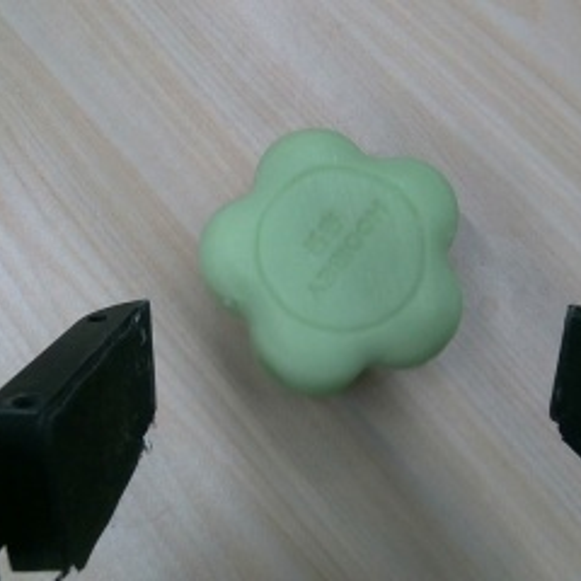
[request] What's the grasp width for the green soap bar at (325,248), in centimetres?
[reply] ~5.7 centimetres
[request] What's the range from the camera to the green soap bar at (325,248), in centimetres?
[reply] ~12.1 centimetres
